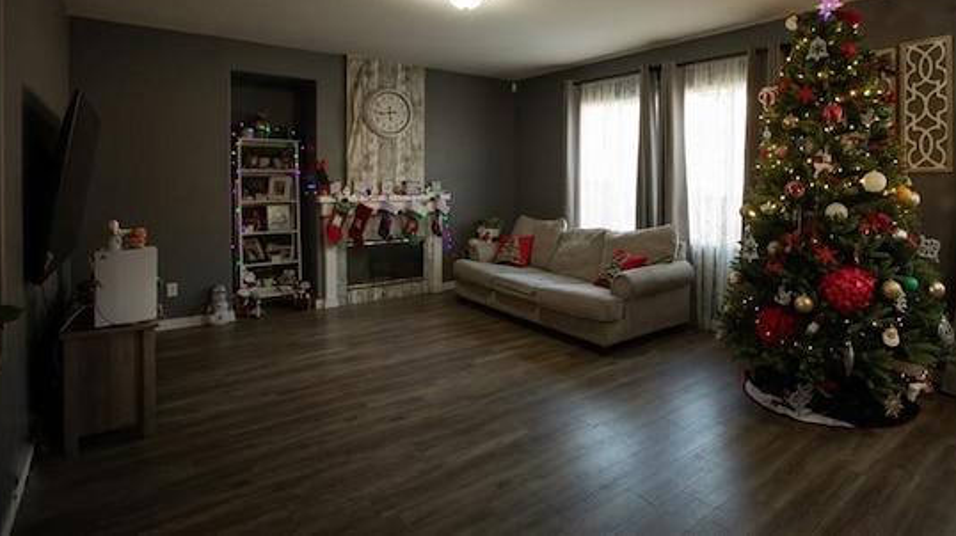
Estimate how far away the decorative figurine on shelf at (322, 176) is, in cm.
539.8
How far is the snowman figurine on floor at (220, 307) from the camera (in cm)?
480.5
